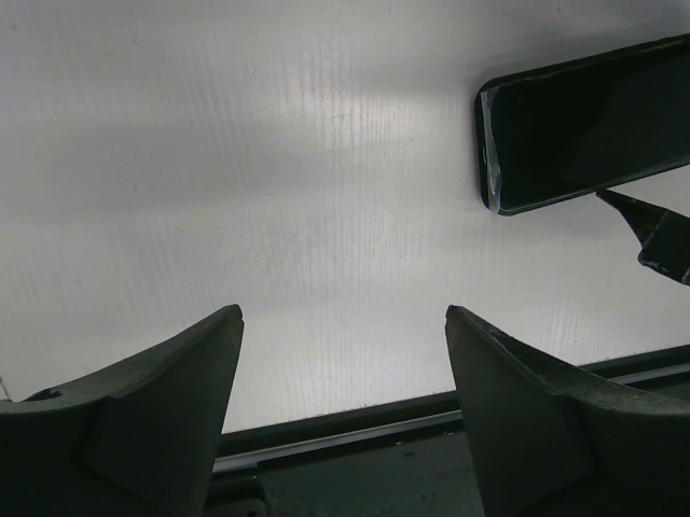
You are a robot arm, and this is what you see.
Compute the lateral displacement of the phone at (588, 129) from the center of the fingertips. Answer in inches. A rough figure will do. right by 5 in
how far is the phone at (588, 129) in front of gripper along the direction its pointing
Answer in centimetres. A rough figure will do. 13 cm
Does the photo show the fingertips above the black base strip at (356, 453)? yes
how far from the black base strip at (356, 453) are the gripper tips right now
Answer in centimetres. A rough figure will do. 19 cm
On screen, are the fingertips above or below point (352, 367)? above
